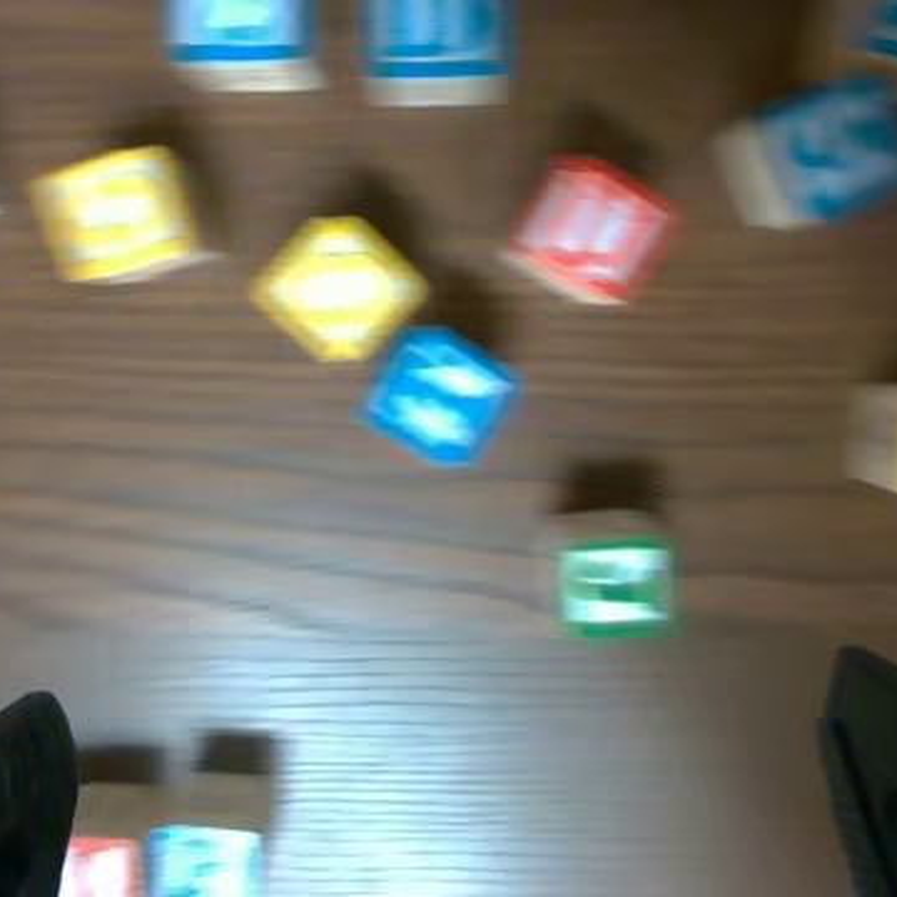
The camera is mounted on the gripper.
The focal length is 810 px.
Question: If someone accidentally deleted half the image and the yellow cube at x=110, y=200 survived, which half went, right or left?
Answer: right

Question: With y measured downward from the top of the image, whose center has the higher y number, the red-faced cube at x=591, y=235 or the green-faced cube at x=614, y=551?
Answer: the green-faced cube

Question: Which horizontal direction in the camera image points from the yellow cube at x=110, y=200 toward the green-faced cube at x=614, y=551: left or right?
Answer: right

